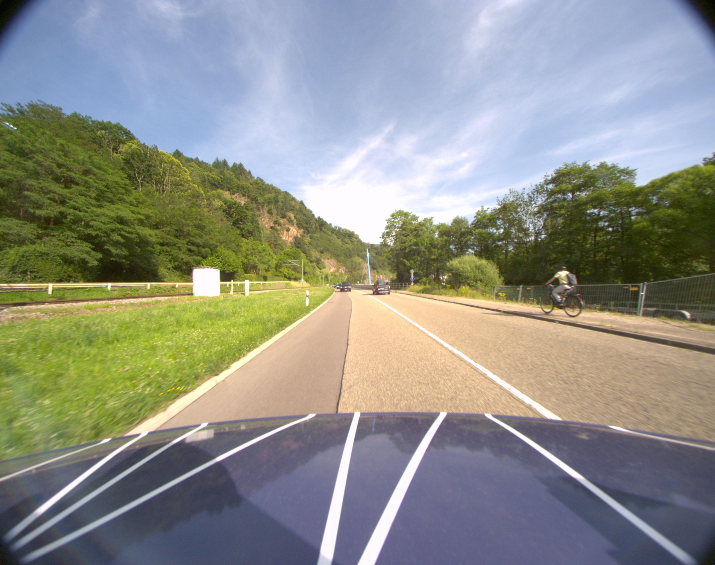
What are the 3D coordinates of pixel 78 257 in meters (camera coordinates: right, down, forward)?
(-22.94, -2.04, 21.07)

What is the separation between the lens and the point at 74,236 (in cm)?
2149

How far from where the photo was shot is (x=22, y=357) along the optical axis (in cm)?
477

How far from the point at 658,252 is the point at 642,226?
8.17m

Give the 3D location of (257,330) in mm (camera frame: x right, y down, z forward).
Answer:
(-3103, 1505, 7898)

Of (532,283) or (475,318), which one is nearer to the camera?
(475,318)

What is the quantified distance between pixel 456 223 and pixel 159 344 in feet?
144

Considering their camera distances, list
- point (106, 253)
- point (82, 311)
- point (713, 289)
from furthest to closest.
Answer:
1. point (106, 253)
2. point (713, 289)
3. point (82, 311)

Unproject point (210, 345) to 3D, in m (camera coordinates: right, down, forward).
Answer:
(-3.57, 1.54, 6.17)

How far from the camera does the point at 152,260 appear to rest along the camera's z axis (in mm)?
29576

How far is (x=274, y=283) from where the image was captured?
6503cm

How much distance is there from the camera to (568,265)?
22133mm

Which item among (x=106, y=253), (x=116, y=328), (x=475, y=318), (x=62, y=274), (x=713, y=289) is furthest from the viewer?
(x=106, y=253)

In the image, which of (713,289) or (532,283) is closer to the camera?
(713,289)

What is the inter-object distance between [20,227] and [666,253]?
171ft

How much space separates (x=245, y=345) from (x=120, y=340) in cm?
308

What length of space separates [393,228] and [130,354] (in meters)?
57.8

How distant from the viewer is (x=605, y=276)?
76.1ft

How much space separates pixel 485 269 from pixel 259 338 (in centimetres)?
2210

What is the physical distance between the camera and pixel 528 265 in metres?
28.0

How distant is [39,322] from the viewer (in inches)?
367

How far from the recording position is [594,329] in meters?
7.01

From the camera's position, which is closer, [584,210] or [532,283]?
[584,210]
